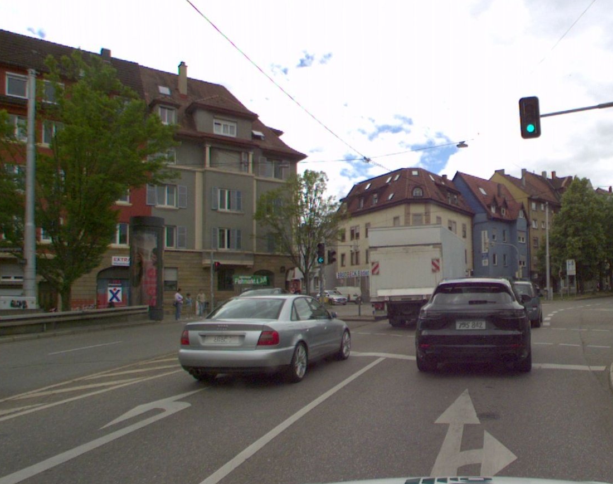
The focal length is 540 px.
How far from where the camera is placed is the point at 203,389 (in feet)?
26.6

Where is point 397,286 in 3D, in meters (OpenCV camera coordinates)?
(3.10, 1.43, 17.70)

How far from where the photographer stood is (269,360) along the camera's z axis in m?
7.83

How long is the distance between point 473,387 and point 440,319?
4.32 ft

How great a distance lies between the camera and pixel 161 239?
27.9 m

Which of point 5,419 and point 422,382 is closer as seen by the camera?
point 5,419

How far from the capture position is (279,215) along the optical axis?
46104 mm

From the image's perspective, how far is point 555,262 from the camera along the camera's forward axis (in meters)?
51.8

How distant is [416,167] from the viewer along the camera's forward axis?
6408cm

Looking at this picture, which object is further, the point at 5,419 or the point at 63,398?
the point at 63,398

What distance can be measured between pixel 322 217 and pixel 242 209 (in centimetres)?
723

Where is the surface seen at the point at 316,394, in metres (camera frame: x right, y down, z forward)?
(0.19, 2.01, 7.27)

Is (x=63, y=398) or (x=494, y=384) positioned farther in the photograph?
(x=63, y=398)

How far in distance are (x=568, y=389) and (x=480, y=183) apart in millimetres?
68442

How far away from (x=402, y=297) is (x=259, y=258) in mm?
32468

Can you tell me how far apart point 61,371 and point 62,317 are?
10.8m

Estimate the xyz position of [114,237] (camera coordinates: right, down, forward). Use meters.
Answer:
(-7.40, -0.11, 24.85)

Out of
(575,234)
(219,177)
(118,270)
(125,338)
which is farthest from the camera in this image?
(575,234)

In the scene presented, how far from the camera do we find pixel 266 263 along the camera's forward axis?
1951 inches

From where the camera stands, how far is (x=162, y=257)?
27.8 m

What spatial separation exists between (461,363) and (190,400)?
160 inches

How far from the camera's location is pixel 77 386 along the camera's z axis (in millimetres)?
8871

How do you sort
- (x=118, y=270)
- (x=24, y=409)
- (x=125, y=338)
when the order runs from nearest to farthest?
(x=24, y=409) → (x=125, y=338) → (x=118, y=270)
